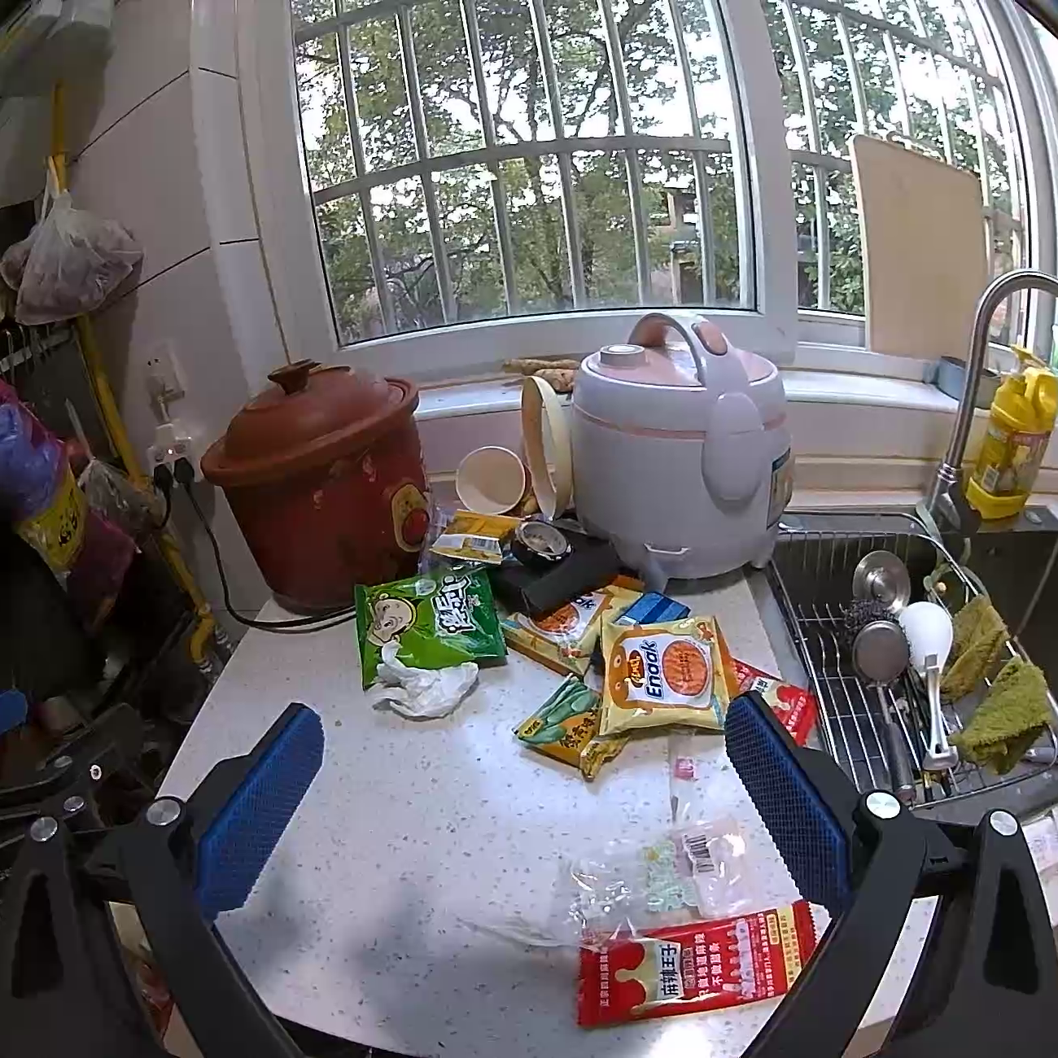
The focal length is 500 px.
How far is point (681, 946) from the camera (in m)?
0.210
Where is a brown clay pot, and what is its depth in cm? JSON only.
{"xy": [325, 481], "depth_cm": 40.5}
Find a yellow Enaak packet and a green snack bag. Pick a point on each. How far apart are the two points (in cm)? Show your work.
Yellow Enaak packet: at (662, 676), depth ≈ 33.4 cm
Green snack bag: at (430, 623), depth ≈ 41.9 cm
Offset across the image ≈ 17.8 cm
Depth offset = 41.9 - 33.4 = 8.5 cm
Distance = sqrt(offset across the image^2 + depth offset^2) = sqrt(17.8^2 + 8.5^2) = 19.7 cm
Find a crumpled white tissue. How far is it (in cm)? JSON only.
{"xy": [426, 684], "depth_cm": 37.5}
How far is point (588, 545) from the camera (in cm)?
44.2
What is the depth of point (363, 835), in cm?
29.4
